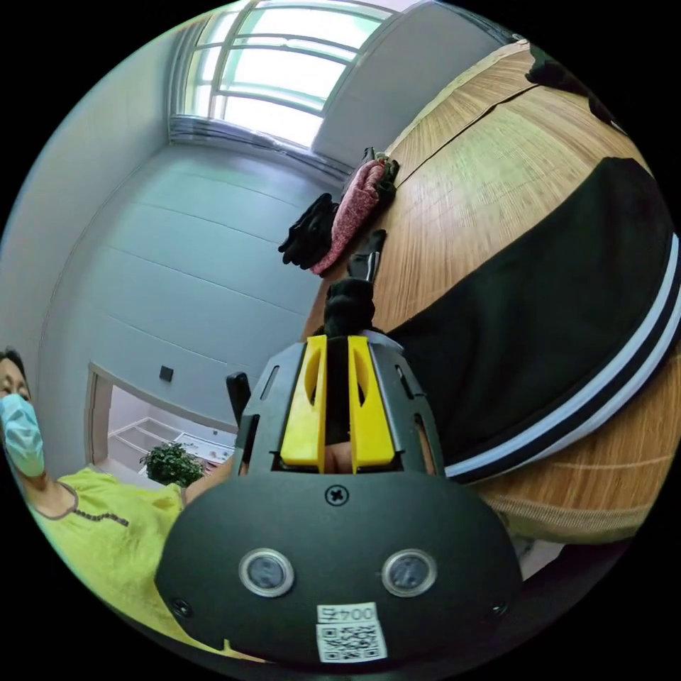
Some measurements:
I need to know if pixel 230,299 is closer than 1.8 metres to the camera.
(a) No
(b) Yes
(b) Yes
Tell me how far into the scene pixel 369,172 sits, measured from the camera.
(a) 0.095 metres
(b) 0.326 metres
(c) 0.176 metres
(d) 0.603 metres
(d) 0.603 metres
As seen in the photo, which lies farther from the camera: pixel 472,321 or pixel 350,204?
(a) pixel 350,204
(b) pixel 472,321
(a) pixel 350,204
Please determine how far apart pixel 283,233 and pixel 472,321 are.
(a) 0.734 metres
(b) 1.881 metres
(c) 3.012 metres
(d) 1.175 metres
(b) 1.881 metres
